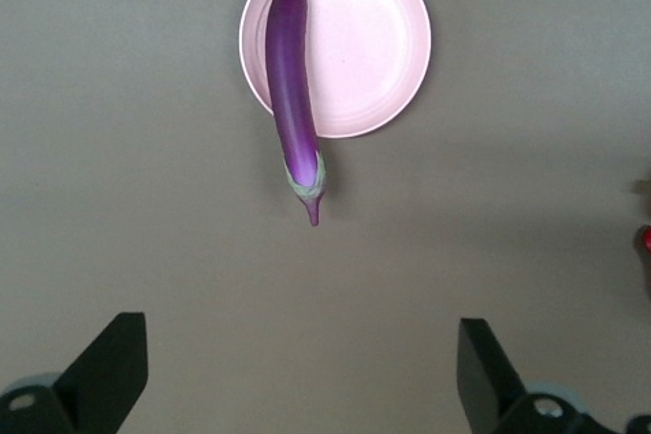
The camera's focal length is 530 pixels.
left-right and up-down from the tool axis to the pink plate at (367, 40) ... Right: 4 cm, up: 14 cm
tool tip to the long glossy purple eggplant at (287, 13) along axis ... 37 cm
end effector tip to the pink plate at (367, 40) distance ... 44 cm
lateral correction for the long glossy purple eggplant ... Left: 4 cm
